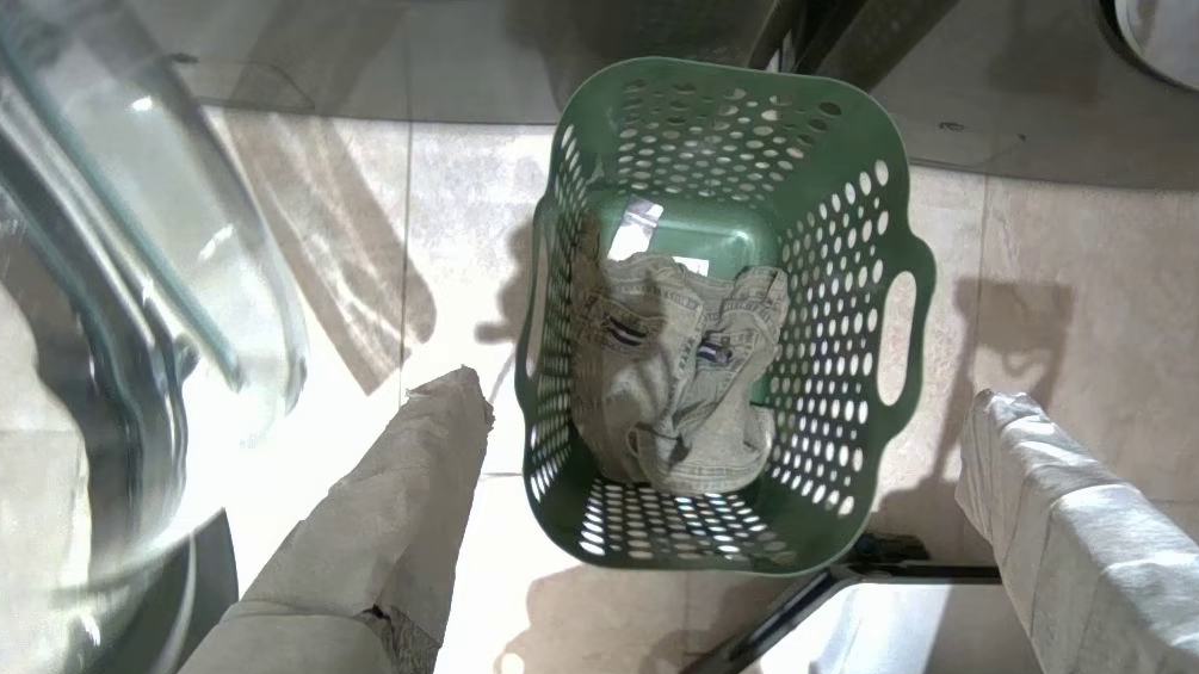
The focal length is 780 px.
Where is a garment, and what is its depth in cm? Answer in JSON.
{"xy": [677, 329], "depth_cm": 83.2}
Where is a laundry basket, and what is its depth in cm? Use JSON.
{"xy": [761, 150], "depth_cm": 71.5}
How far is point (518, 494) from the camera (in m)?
0.882
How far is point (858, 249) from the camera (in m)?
0.662
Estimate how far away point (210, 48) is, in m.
0.647
